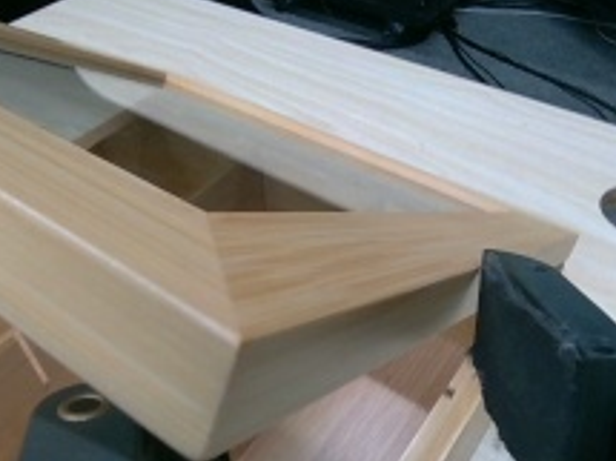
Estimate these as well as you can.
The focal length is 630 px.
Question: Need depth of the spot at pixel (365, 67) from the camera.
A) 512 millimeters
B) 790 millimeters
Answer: A

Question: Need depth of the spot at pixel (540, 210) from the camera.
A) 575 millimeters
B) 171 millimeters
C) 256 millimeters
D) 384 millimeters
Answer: D

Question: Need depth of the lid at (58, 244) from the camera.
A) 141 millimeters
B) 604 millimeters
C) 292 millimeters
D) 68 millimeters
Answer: D

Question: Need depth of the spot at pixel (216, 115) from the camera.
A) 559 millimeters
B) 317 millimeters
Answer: B

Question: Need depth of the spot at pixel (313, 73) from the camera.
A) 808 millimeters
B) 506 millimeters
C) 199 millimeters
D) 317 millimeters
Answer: B

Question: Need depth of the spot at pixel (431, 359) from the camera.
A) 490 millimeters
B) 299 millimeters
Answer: B

